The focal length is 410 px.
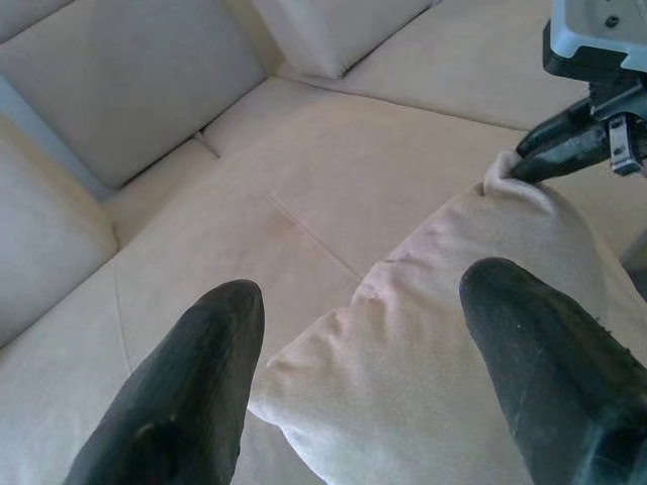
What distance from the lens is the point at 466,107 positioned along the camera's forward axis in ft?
2.048

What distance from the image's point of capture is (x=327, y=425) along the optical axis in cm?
24.6

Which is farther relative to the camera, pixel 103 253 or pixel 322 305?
pixel 103 253

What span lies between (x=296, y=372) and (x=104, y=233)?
72.3 cm

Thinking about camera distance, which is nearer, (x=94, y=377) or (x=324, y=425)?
(x=324, y=425)

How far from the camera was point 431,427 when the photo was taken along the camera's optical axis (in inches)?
9.19

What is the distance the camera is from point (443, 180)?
19.77 inches

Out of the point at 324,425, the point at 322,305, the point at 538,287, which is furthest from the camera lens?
the point at 322,305

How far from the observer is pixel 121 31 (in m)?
0.960

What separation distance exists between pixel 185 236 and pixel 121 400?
692 millimetres

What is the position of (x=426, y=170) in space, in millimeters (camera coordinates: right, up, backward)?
(135, 100, -531)

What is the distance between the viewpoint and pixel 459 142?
1.788 feet

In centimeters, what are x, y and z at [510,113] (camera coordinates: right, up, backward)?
(26.0, 18.5, -56.1)

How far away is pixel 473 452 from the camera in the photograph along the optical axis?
0.762 ft

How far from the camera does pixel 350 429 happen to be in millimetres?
242

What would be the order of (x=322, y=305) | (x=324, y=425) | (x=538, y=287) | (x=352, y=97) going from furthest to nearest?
1. (x=352, y=97)
2. (x=322, y=305)
3. (x=324, y=425)
4. (x=538, y=287)

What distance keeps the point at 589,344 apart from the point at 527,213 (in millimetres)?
218

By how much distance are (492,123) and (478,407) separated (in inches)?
17.98

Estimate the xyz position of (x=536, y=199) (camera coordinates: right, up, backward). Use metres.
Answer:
(0.138, 0.031, -0.261)

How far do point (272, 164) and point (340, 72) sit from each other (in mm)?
294

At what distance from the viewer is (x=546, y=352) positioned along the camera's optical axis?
6.8 cm

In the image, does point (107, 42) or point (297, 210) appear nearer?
point (297, 210)

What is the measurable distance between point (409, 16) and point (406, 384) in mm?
892
